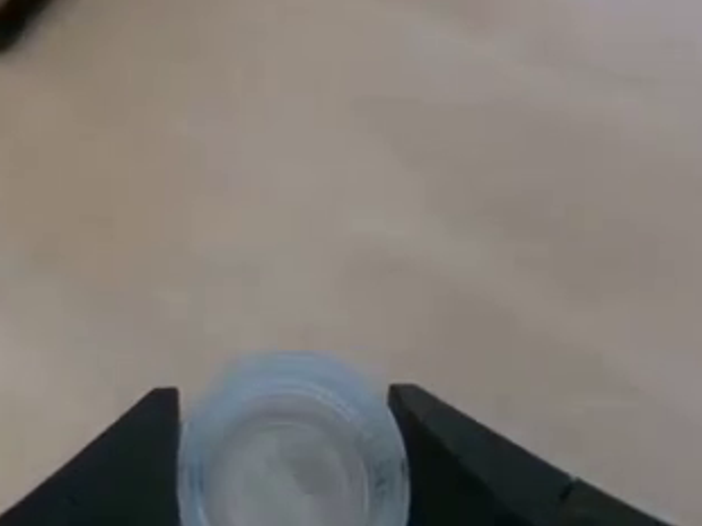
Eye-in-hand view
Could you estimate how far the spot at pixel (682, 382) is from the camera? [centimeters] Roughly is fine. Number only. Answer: 12
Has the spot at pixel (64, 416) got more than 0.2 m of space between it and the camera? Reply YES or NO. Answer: NO
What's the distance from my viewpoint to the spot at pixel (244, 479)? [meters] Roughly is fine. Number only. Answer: 0.10
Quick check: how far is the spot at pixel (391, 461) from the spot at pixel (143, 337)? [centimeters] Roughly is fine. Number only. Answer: 4
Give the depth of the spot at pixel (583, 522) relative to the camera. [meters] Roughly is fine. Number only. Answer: 0.07
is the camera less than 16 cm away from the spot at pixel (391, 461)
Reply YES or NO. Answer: YES
